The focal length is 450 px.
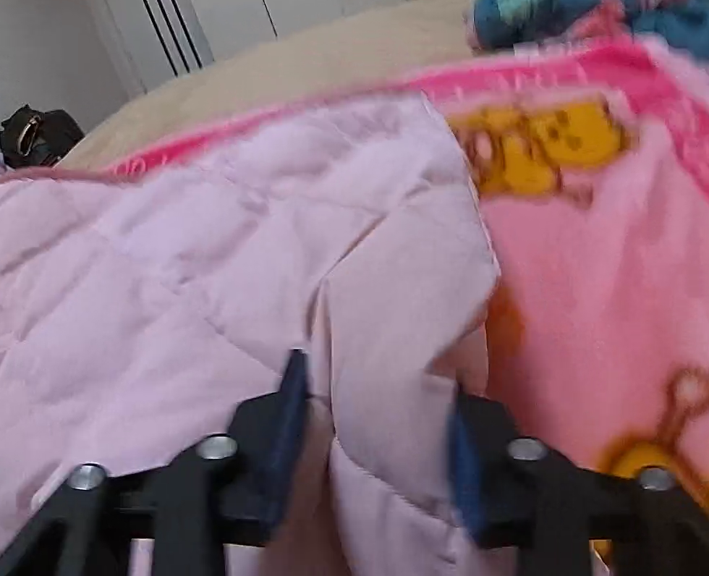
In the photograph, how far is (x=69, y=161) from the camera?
101.2 cm

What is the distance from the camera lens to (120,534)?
0.067 metres

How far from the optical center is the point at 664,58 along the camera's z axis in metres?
0.389

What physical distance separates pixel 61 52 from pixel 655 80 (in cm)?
322.8

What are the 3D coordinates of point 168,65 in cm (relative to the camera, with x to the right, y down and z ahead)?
(-142.2, -164.3, 283.4)

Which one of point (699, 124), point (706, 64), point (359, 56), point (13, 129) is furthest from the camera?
point (13, 129)

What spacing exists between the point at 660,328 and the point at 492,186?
0.179 m

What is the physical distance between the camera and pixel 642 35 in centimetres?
43.9

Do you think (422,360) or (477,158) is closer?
(422,360)

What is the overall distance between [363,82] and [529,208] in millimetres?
483

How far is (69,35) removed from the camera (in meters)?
2.240

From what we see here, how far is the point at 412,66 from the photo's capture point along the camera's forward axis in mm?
676

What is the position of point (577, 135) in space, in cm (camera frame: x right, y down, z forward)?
(19.4, -13.0, 33.4)

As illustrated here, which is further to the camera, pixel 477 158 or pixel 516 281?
pixel 477 158

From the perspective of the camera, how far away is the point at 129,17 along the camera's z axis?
2.531 metres

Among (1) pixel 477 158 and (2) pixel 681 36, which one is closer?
(1) pixel 477 158

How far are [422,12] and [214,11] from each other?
1614 millimetres

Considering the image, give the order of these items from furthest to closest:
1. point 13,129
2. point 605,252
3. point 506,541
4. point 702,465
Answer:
point 13,129
point 605,252
point 702,465
point 506,541

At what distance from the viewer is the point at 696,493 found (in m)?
0.123

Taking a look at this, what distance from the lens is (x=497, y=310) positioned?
238 mm

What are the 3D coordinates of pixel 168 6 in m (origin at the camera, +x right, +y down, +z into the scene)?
(-1.359, -1.977, 2.504)

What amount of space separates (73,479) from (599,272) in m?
0.253

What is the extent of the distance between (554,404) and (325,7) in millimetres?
2493
